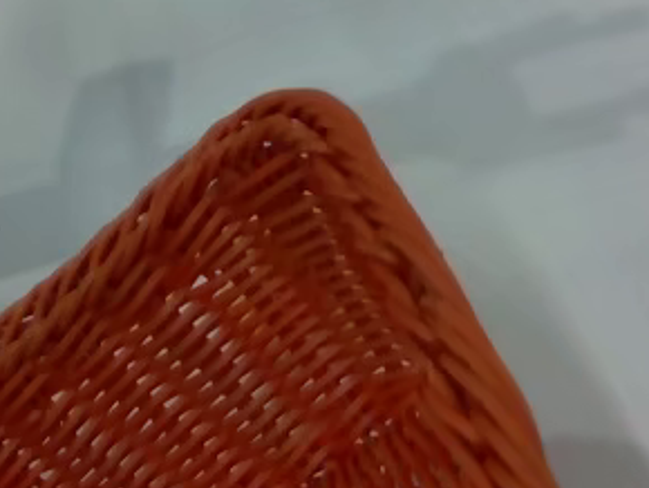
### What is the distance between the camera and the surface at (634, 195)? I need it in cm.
52.7 centimeters

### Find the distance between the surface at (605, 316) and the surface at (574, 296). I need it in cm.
1.5 centimeters

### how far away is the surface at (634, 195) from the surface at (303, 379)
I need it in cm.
16.3 centimeters

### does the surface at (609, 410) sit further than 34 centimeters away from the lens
Yes

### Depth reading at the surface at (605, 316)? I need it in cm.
48.5 centimeters

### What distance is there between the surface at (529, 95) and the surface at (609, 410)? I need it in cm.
18.3 centimeters

